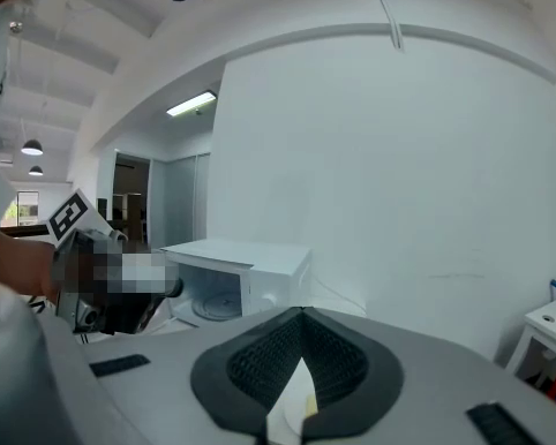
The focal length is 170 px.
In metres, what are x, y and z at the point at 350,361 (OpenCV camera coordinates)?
(0.030, 0.063, 0.061)

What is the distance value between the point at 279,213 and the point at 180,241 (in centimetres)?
380.1

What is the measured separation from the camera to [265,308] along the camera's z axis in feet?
1.164

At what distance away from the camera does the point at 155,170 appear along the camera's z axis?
3.757m

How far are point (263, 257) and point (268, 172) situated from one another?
1.495 ft

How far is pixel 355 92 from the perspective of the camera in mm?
629

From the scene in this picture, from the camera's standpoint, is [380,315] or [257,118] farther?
[257,118]

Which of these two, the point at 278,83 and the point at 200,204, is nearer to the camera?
the point at 278,83

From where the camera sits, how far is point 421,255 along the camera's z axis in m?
0.555

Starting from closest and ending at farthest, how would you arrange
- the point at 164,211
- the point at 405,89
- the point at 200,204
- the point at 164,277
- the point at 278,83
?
the point at 164,277
the point at 405,89
the point at 278,83
the point at 200,204
the point at 164,211

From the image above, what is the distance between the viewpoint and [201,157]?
3.479 meters

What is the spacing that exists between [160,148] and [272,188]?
414.9 centimetres

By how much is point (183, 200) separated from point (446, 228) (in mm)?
4256

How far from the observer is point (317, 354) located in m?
0.087

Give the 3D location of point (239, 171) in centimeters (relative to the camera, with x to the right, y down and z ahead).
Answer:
(-19.8, -25.8, 87.1)

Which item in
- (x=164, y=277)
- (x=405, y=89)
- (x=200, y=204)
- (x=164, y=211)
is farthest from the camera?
(x=164, y=211)

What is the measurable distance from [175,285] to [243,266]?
25.3cm

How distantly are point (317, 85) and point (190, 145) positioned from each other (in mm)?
3507

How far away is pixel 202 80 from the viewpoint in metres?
2.328

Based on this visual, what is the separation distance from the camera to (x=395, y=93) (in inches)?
22.06

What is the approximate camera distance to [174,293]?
169 millimetres

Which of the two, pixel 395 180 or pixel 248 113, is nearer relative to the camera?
pixel 395 180

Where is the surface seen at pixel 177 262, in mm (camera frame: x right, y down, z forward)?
(-311, 119, 504)
